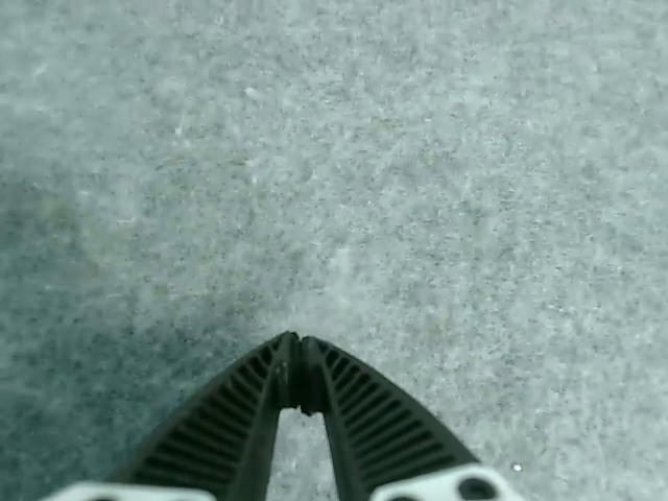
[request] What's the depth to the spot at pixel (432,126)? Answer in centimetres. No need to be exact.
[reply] Roughly 19 centimetres
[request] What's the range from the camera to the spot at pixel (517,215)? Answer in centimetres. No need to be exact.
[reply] Roughly 18 centimetres
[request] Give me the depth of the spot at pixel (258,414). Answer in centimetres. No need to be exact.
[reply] Roughly 10 centimetres
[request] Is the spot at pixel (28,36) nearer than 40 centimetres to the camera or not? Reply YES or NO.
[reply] YES
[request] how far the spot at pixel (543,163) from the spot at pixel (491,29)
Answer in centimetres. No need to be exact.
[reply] Roughly 7 centimetres
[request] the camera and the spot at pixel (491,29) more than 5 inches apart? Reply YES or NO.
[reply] YES
